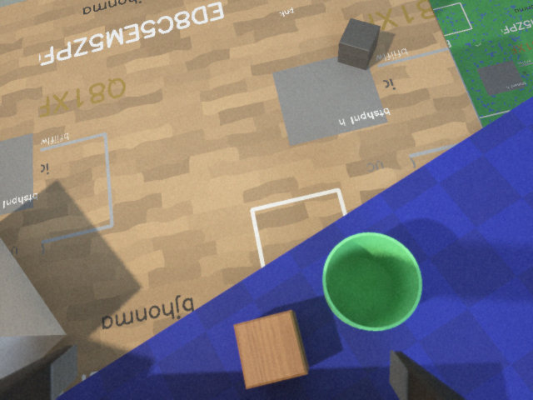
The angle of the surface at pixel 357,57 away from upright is 0 degrees.
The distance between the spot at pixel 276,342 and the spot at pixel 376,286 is 7.4 cm.
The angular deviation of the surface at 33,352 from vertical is 0 degrees.
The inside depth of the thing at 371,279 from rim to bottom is 5.5 cm.
